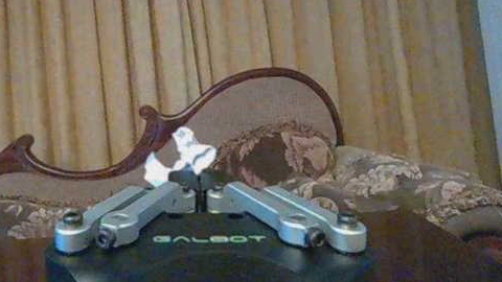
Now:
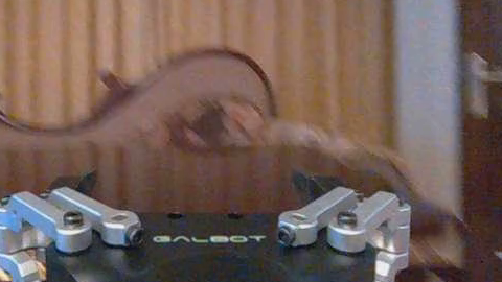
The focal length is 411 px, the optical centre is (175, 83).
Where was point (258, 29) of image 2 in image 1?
[312, 41]
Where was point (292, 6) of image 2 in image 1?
[348, 11]
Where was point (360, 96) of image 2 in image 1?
[442, 106]
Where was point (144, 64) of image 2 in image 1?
[187, 92]
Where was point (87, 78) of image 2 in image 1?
[127, 113]
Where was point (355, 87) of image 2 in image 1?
[434, 96]
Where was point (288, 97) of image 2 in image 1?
[354, 114]
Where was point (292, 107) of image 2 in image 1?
[360, 125]
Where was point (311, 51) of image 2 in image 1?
[376, 60]
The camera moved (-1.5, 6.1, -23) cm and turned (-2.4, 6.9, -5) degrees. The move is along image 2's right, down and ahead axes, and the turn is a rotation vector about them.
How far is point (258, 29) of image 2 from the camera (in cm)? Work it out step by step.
Same point in image 1: (312, 41)
Lens distortion: small
Corrected for the turn = (312, 41) rotated by (2.4, -6.9, 5) degrees = (263, 35)
Parallax in y = 35 − 29 = 6 px, too small to triangulate
Estimated depth ≈ 254.3 cm
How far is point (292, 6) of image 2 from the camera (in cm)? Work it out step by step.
Same point in image 1: (348, 11)
Lens distortion: small
Corrected for the turn = (348, 11) rotated by (2.4, -6.9, 5) degrees = (299, 9)
Parallax in x = 299 − 292 = 7 px, too small to triangulate
Estimated depth ≈ 255.1 cm
